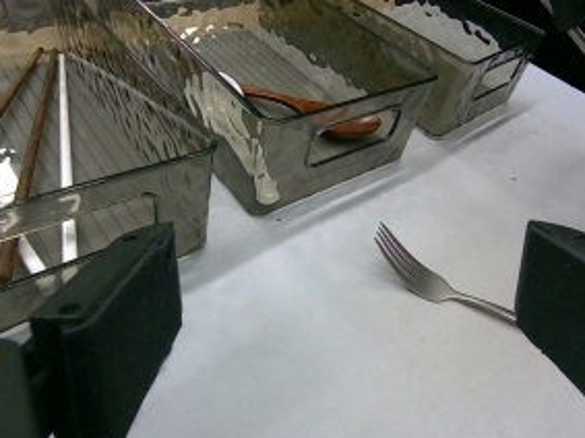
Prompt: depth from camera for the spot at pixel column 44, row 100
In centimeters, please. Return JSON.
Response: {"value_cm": 33.5}

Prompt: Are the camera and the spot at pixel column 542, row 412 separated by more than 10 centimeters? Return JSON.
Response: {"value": true}

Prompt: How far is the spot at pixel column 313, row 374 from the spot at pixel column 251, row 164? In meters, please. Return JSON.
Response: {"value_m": 0.127}

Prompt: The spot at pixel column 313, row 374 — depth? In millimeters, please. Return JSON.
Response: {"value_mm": 229}

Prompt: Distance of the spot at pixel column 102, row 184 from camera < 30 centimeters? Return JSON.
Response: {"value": true}

